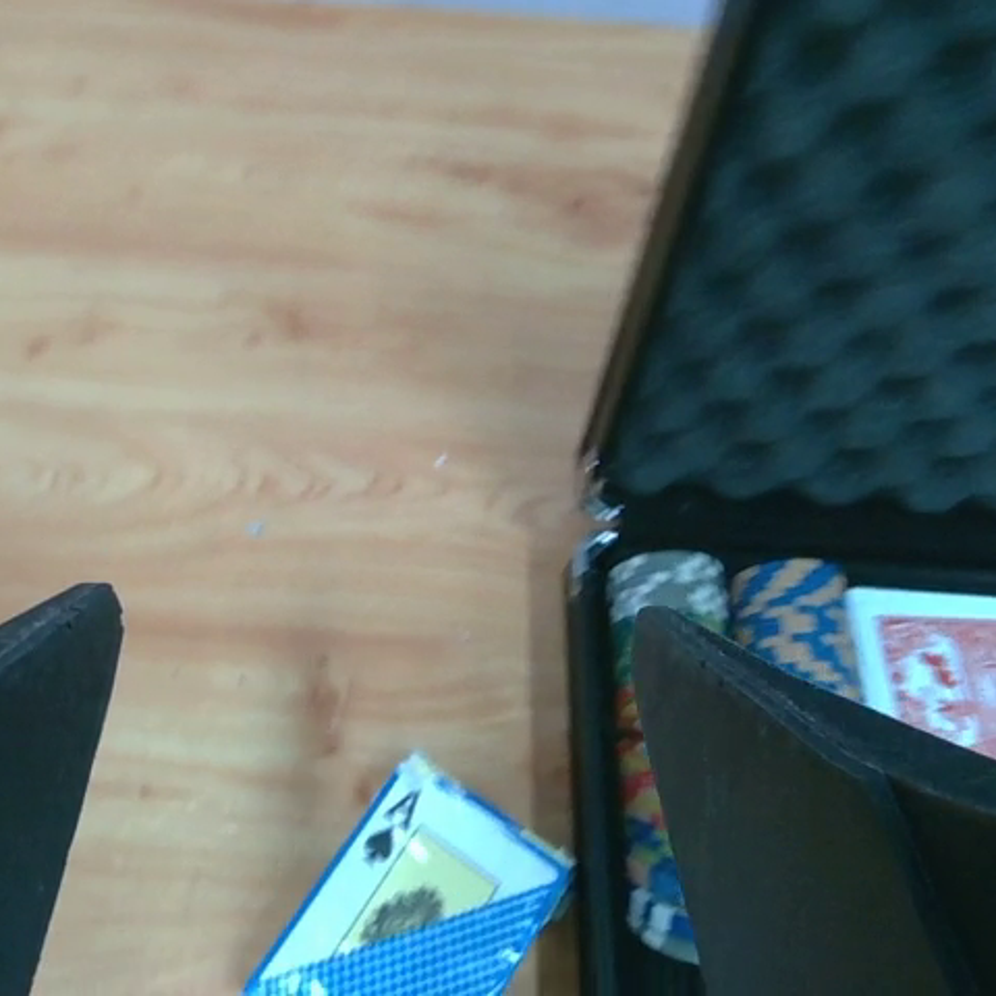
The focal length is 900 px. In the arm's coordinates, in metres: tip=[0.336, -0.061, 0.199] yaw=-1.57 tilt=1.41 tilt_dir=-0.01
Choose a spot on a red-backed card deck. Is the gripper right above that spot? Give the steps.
Red-backed card deck: pixel (986, 669)
Where the gripper would land: (362, 823)
Gap right in the image ≈ 0.218 m
Gap up in the image ≈ 0.053 m
Image right, in the arm's axes = (cos(yaw), sin(yaw)) = (cos(-1.57), sin(-1.57)) = (0.001, -1.000)
Image up, in the arm's axes = (-sin(yaw), cos(yaw)) = (1.000, 0.001)
Move = gap right * image right + gap up * image up = 0.218 * (0.001, -1.000) + 0.053 * (1.000, 0.001) = (0.053, -0.218) m
Goal = tip + move = (0.336, -0.061) + (0.053, -0.218) = (0.389, -0.279) m
Length of the move = sqrt(0.053^2 + (-0.218)^2) = 0.224 m
Lined up (within 0.02 m)? 0.224 >= 0.02, so no
